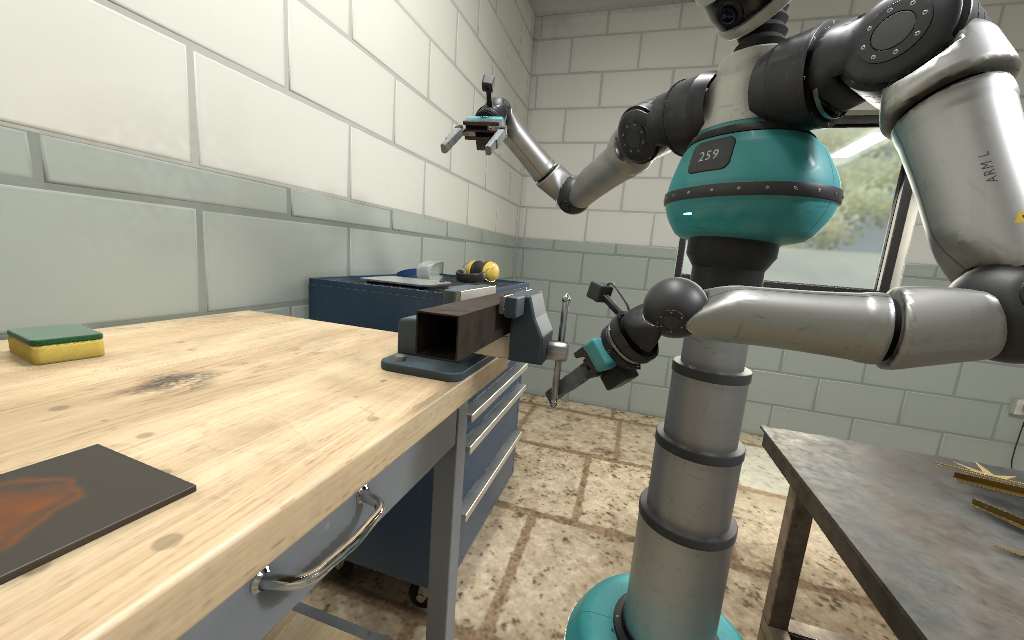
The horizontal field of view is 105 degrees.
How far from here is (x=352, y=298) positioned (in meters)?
1.06

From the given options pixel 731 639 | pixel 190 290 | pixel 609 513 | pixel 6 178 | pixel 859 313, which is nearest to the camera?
pixel 859 313

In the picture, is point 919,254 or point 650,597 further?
point 919,254

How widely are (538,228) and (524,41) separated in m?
1.20

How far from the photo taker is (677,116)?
2.022ft

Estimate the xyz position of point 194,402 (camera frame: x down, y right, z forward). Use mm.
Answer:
(87, -333, 413)

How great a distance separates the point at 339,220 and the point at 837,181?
1162 millimetres

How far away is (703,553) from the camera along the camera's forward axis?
62.3 centimetres

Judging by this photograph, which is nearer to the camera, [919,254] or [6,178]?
[6,178]

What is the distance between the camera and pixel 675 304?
1.366ft

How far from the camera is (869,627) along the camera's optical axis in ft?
4.10

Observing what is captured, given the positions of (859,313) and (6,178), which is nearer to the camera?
(859,313)

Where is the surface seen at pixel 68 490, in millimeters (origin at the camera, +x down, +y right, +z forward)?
(111, -289, 257)

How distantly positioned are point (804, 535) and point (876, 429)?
218.9 cm

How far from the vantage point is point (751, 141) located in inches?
20.51

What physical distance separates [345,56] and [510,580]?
170.7cm

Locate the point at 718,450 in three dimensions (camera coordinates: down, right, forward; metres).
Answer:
(0.204, 0.323, 0.616)

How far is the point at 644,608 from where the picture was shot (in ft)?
2.24

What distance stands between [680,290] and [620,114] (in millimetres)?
2659

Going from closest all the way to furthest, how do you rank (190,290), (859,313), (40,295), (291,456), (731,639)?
(291,456), (859,313), (40,295), (731,639), (190,290)

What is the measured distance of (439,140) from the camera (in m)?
1.69

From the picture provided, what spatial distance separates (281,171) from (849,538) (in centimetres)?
141.8

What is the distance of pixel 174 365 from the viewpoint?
0.52 m
